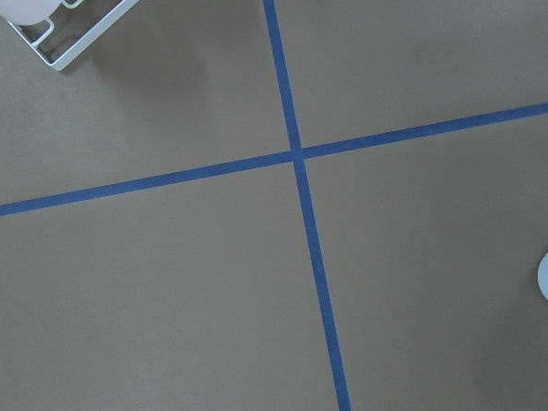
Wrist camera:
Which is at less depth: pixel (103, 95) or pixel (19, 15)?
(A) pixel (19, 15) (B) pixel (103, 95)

A

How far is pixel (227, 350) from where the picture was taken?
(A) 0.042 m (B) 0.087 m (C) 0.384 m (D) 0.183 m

C

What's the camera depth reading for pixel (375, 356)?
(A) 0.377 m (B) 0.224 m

A

